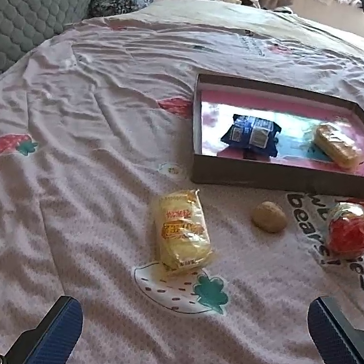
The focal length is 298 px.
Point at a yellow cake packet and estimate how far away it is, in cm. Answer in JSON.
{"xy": [181, 231], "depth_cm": 24.9}
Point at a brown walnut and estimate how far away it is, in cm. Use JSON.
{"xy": [268, 217], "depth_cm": 29.1}
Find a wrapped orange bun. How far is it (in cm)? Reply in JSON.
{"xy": [337, 146], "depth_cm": 36.7}
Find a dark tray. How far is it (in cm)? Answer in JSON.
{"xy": [292, 179], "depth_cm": 33.3}
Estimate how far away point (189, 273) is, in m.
0.25
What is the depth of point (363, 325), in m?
0.22
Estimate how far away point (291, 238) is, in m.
0.29
